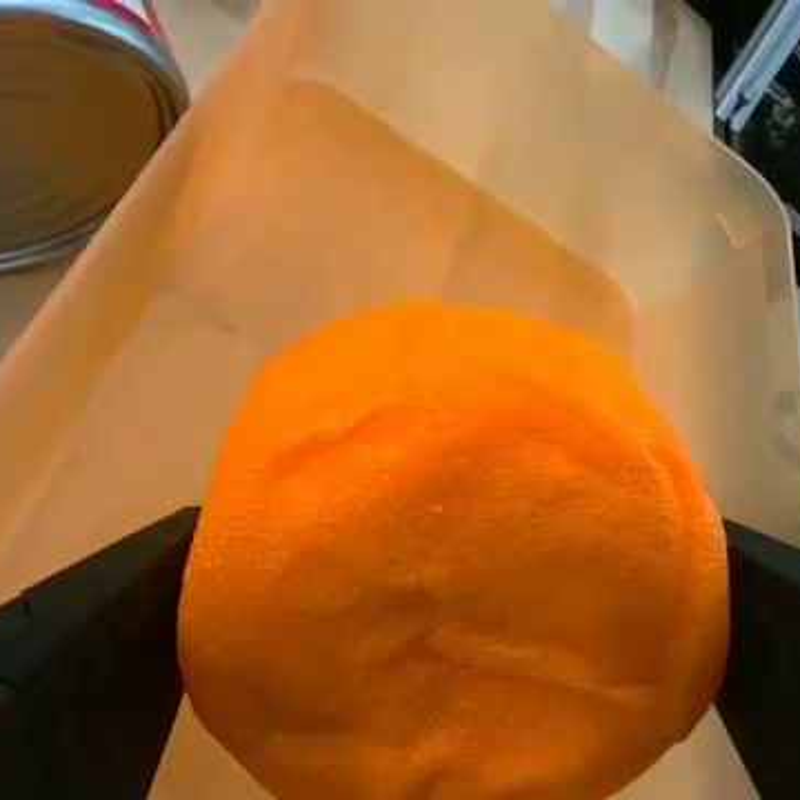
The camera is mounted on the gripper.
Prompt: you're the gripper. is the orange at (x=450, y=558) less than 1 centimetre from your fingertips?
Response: no

